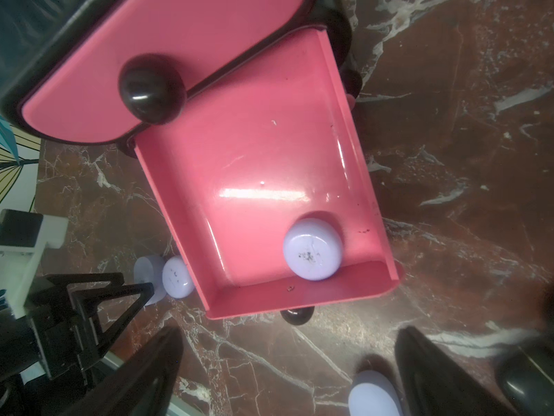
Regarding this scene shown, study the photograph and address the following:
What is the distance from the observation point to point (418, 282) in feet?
0.653

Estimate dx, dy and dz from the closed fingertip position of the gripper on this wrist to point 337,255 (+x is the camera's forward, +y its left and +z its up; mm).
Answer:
(84, -43, 15)

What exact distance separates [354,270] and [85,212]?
46.4cm

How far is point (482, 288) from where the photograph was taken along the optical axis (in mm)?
179

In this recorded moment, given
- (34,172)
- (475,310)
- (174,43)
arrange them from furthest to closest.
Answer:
(34,172)
(475,310)
(174,43)

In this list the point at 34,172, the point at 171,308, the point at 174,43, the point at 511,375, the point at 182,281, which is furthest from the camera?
the point at 34,172

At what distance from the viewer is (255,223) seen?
0.711 feet

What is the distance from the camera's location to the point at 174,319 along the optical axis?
325 millimetres

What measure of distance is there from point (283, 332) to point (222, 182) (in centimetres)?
16.3

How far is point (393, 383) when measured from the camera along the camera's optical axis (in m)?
0.207

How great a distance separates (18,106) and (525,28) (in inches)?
13.37

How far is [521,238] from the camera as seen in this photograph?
0.169m

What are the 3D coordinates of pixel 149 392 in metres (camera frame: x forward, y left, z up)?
(0.081, 0.042, -0.057)

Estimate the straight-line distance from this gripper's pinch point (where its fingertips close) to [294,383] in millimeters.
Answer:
197

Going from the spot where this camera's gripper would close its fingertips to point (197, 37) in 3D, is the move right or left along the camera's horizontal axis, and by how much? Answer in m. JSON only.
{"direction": "left", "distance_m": 0.043}

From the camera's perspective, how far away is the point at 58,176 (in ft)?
1.527

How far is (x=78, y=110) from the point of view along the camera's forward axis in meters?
0.141

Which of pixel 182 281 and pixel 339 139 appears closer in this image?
pixel 339 139

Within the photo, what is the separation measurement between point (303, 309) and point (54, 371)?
23.0 cm

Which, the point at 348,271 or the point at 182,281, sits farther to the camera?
the point at 182,281

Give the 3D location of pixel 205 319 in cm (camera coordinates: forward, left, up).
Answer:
(30.2, 9.0, -13.2)

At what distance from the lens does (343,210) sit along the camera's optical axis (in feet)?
0.615

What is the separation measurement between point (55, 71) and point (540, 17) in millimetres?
318

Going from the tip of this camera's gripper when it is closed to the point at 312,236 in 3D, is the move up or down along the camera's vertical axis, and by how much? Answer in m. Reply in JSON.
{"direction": "up", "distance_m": 0.028}

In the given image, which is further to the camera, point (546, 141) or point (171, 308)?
point (171, 308)

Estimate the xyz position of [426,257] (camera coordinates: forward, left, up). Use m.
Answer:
(0.197, -0.129, -0.040)

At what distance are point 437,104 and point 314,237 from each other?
15.1 cm
